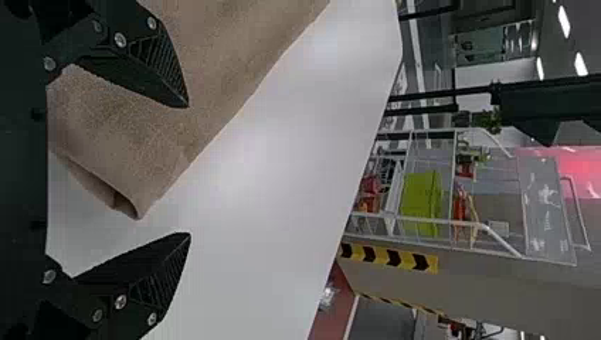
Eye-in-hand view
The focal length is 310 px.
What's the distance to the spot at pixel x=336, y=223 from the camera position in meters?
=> The distance from the camera to the spot at pixel x=336, y=223 comes out to 0.615 metres.
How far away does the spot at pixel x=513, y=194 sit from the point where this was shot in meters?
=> The camera sees the spot at pixel x=513, y=194 at a depth of 2.310 metres.
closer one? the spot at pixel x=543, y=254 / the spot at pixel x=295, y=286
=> Of the spot at pixel x=295, y=286 and the spot at pixel x=543, y=254, the one nearer the lens is the spot at pixel x=295, y=286.
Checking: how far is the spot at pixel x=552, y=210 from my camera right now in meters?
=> The range from the camera to the spot at pixel x=552, y=210 is 1.648 metres.
